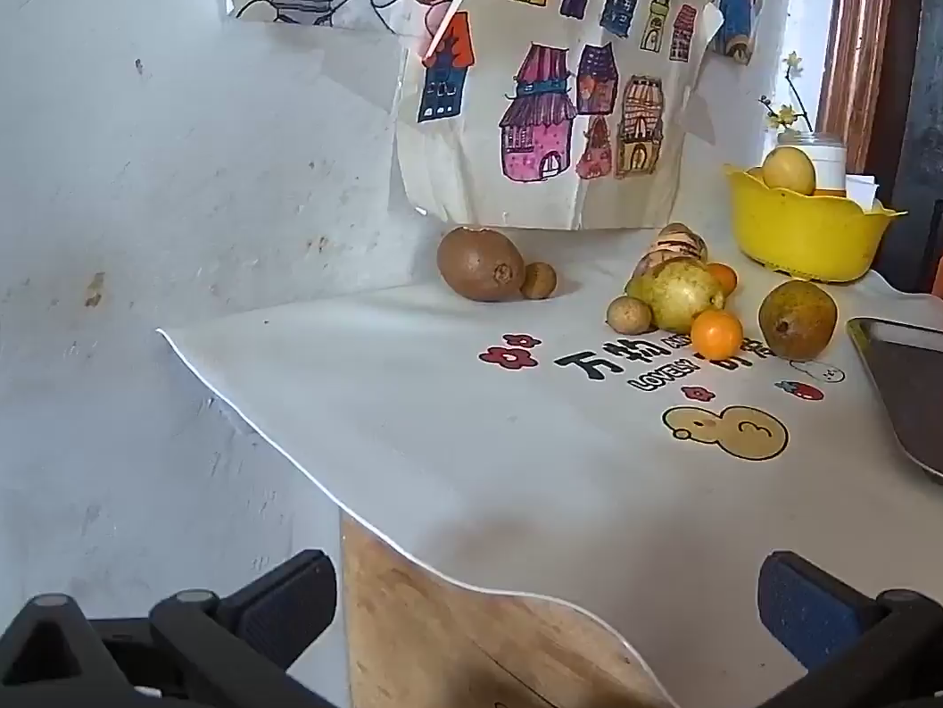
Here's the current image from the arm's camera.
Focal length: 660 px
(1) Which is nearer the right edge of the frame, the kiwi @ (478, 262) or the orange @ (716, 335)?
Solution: the orange
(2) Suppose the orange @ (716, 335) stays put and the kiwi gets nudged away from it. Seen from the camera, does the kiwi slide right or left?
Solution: left
